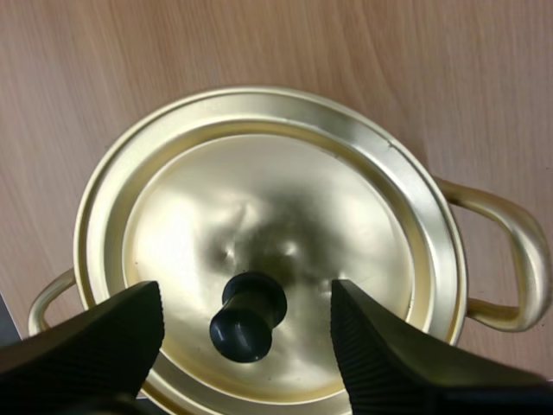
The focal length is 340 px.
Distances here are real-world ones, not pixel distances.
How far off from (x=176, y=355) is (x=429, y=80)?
0.190 metres

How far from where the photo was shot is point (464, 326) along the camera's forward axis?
8.46 inches

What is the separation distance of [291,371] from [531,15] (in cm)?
20.7

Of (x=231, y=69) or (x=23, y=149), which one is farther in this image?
(x=23, y=149)

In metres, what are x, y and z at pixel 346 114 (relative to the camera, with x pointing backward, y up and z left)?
(-0.118, 0.032, -0.023)

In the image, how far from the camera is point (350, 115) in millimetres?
118

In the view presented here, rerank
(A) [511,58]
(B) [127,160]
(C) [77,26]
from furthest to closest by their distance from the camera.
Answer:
(C) [77,26] → (A) [511,58] → (B) [127,160]

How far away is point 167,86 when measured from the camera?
8.13 inches

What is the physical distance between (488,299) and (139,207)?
0.208m

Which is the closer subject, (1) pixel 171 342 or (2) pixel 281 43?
(1) pixel 171 342

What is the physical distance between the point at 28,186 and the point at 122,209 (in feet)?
0.518

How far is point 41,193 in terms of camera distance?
0.804ft

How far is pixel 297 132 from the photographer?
0.124 meters

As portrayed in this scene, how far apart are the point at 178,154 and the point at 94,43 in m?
0.132

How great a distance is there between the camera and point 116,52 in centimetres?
20.6

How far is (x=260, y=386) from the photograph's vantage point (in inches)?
6.02

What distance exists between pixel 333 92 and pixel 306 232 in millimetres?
95

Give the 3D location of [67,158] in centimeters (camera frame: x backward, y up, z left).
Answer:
(-23.3, 3.4, 15.0)

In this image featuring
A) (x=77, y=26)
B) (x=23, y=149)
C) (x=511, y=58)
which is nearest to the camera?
(x=511, y=58)

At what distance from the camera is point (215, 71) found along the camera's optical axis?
0.199m

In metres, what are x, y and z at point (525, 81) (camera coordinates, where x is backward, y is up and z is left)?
(-0.173, 0.065, -0.127)

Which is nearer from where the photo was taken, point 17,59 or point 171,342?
point 171,342

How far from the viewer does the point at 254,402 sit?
15.3 cm
